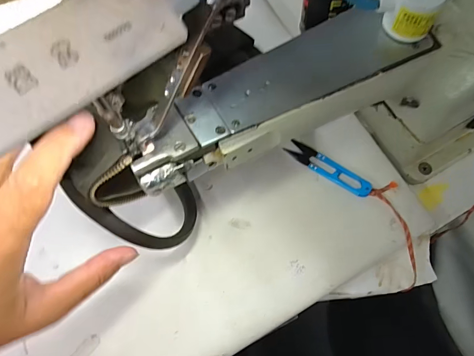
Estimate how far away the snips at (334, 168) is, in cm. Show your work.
Opposite edges: (291, 141), (373, 190)
True span ≈ 10.1 cm
Span in the image = √((373 − 291)² + (190 − 141)²) = 96 px
Focal length ≈ 340 px
Distance from the camera = focal length × true span ÷ span in the image = 340 × 10.1 ÷ 96 = 35.8 cm
